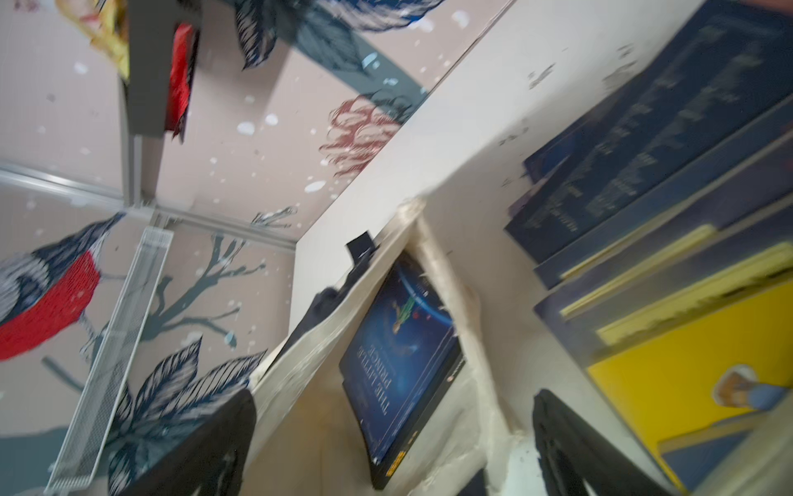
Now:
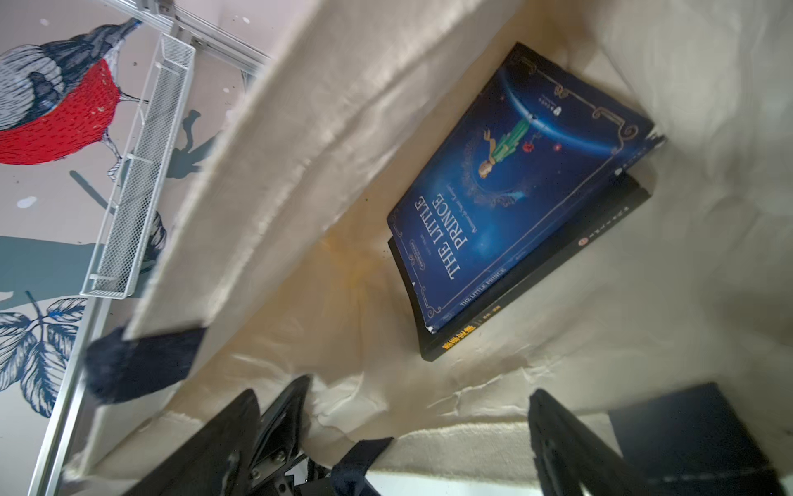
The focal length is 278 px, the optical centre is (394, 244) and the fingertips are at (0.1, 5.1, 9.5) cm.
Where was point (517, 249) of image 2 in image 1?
[418, 387]
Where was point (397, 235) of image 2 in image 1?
[347, 379]
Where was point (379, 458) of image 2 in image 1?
out of view
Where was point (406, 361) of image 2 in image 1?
[360, 495]
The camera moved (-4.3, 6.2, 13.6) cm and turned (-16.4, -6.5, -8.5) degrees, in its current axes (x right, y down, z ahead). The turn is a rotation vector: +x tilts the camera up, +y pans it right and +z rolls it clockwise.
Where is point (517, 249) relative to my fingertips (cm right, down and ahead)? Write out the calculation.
Same point in image 1: (418, 387)
Lens distortion: small
With the camera's turn undone = (418, 387) rotated by (16.4, 6.5, 8.5) degrees = (432, 302)
Shift in x = 432 - 517 = -85 px
Pixels from centre = 432 - 394 = 38 px
Depth = (focal length * move right - pixels from centre * move ahead) / shift = (278 * (-4.3) - 38 * 13.6) / (-85) = (-1195.4 - 516.8) / (-85) = -1712.2 / (-85) = 20.1 cm
Right of the camera = (x - centre x) * depth / focal length = (517 - 394) * 20.1 / 278 = 8.9 cm
Down from the camera = (y - centre y) * depth / focal length = (249 - 244) * 20.1 / 278 = 0.4 cm
From the fingertips = (right, down, depth) - fingertips = (8.9, 0.4, 20.1) - (0.1, 5.1, 9.5) = (8.8, -4.7, 10.6) cm
Between the fingers? no
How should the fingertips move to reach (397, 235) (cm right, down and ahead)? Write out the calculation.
Same point in image 1: (347, 379)
Lens distortion: small, but non-square pixels can throw off triangulation
Depth by eye: about 33.2 cm
Right of the camera = (x - centre x) * depth / focal length = (397 - 394) * 33.2 / 278 = 0.4 cm
Down from the camera = (y - centre y) * depth / focal length = (235 - 244) * 33.2 / 278 = -1.1 cm
From the fingertips = (right, down, depth) - fingertips = (0.4, -1.1, 33.2) - (0.1, 5.1, 9.5) = (0.3, -6.2, 23.7) cm
Between the fingers? no
